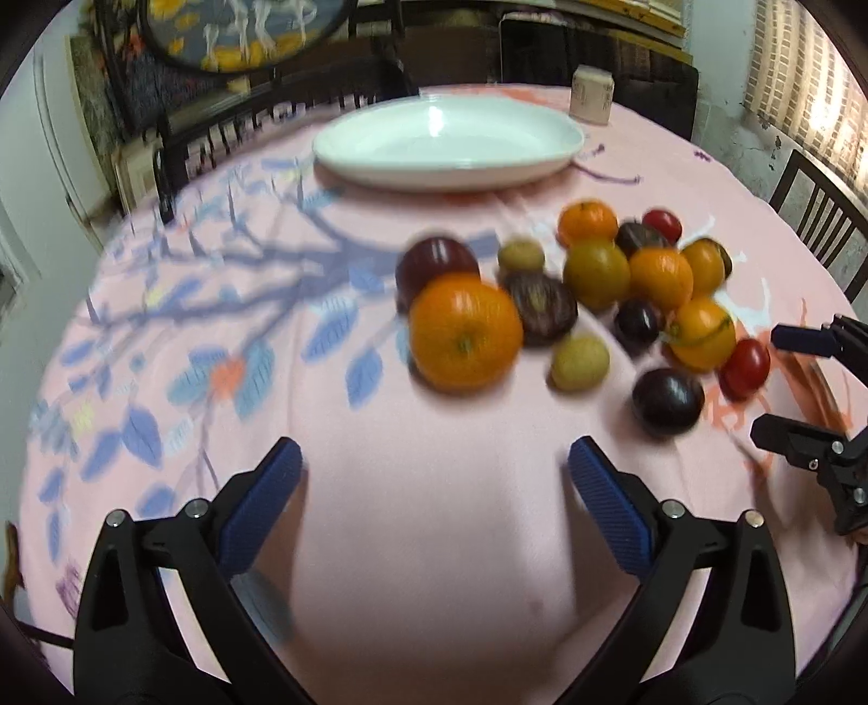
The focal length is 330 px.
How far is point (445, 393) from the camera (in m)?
0.140
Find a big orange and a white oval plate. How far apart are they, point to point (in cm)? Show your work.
Big orange: pixel (465, 324), depth ≈ 12.0 cm
White oval plate: pixel (426, 143), depth ≈ 29.9 cm
Offset in the image plane ≈ 20.0 cm
Depth offset = 29.9 - 12.0 = 17.9 cm
Distance = sqrt(offset in the image plane^2 + depth offset^2) = sqrt(20.0^2 + 17.9^2) = 26.8 cm
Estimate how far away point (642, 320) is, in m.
0.133
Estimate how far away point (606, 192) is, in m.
0.243
